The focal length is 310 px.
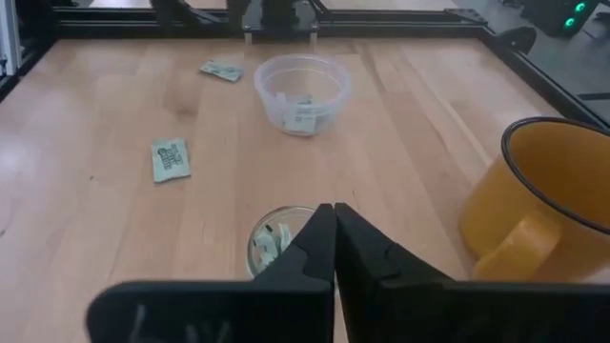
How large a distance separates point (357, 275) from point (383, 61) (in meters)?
0.456

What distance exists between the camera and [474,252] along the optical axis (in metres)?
0.259

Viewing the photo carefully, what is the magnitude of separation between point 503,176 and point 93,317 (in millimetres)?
240

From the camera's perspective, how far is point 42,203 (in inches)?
10.55

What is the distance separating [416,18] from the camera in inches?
21.92

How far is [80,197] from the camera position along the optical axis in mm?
274

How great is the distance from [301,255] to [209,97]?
13.96 inches

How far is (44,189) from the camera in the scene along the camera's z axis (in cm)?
27.8

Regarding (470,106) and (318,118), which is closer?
(318,118)

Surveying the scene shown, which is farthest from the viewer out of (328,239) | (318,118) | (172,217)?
(318,118)

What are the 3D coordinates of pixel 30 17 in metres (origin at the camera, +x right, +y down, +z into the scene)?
(-0.382, -0.214, 0.428)

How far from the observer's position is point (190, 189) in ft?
0.946

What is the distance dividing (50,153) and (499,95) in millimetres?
548

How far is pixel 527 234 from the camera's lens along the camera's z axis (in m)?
0.185

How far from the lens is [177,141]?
32.8cm

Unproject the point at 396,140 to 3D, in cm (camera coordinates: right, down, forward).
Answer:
(10.5, -3.5, 35.3)

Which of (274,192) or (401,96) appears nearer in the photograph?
(274,192)
